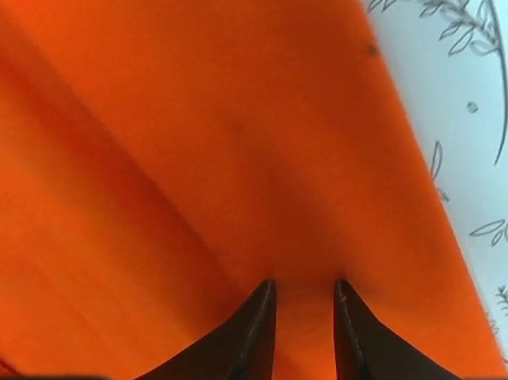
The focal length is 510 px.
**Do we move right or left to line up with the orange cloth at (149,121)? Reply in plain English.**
For alignment with the orange cloth at (149,121), the direction of travel is left.

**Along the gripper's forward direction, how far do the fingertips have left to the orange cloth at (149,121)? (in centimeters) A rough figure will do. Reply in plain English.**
Only counting the approach direction, the orange cloth at (149,121) is forward of the fingertip plane by 2 centimeters.

